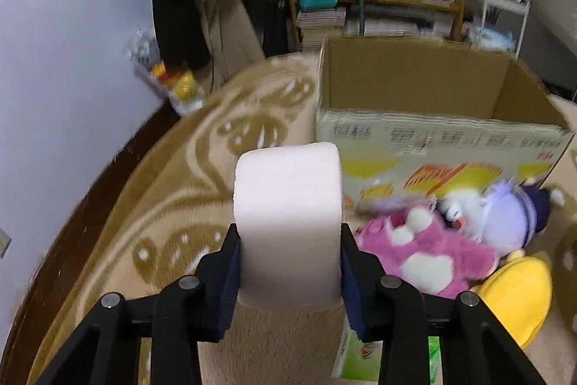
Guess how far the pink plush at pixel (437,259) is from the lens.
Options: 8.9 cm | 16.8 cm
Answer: 16.8 cm
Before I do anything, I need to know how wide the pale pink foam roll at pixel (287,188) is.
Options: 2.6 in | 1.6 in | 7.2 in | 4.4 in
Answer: 1.6 in
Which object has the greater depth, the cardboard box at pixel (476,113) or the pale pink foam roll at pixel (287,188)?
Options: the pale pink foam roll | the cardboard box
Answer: the cardboard box
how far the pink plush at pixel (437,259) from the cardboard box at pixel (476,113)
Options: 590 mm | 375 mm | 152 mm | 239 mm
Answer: 239 mm
